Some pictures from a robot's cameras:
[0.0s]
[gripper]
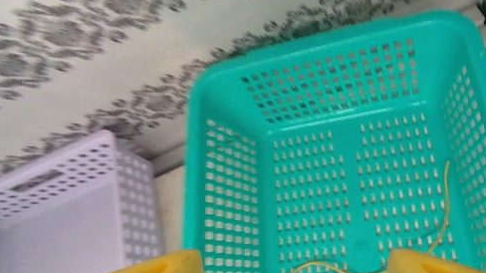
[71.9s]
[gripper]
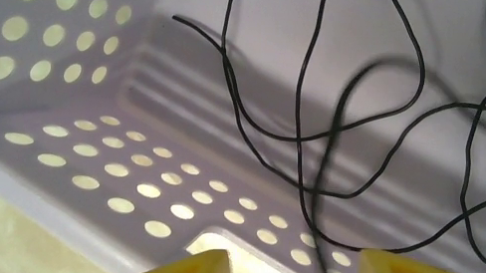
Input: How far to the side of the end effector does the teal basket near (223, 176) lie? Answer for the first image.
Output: left by 0.065 meters
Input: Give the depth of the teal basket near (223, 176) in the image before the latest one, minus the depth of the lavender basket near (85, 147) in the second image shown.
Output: 0.223 meters
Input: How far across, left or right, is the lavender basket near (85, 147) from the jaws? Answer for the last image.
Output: left by 0.079 meters
